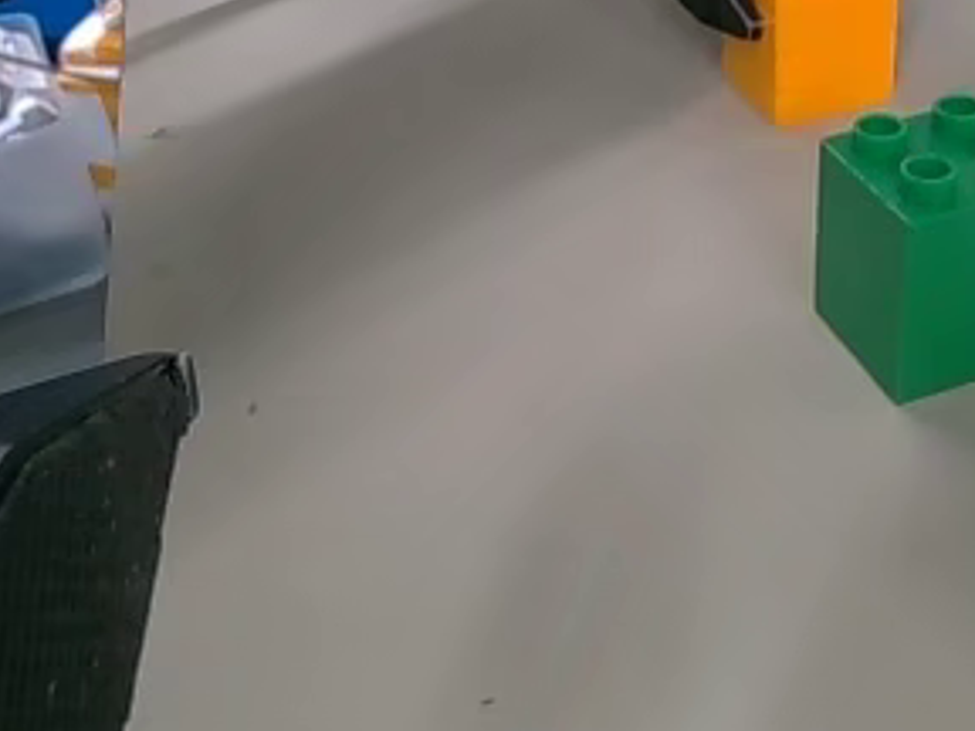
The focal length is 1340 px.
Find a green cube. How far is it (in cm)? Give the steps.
Location: (939, 204)
Edge pixels: (944, 99), (944, 387)
Size in the image = 387 - 99 = 288 px
Real size ≈ 5.0 cm
Depth = focal length × real size / size in the image = 1340 × 5.0 / 288 = 23.3 cm
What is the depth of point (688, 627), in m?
0.196
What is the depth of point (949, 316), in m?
0.225
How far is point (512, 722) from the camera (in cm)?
18.6
